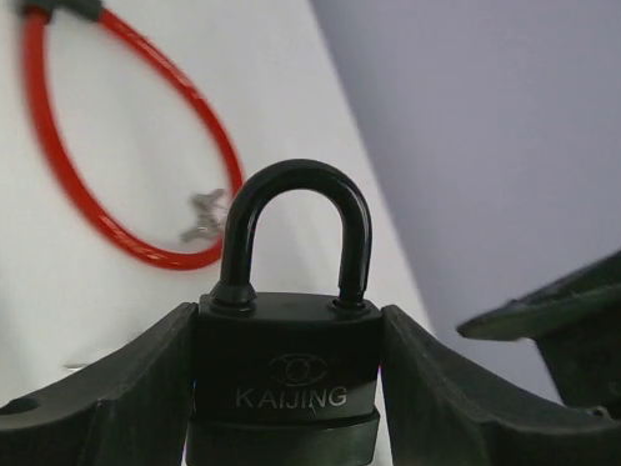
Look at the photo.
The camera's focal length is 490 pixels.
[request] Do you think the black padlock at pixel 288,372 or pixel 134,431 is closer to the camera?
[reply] pixel 134,431
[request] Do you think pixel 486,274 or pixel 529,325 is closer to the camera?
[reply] pixel 529,325
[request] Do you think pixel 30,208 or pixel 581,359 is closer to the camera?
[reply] pixel 581,359
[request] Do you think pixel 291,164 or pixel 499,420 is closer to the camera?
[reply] pixel 499,420
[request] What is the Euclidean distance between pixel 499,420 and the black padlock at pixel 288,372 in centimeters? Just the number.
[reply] 7.1
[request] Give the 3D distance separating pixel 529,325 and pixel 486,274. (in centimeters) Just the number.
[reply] 46.5
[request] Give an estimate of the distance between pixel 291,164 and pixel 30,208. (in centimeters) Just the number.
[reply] 22.3
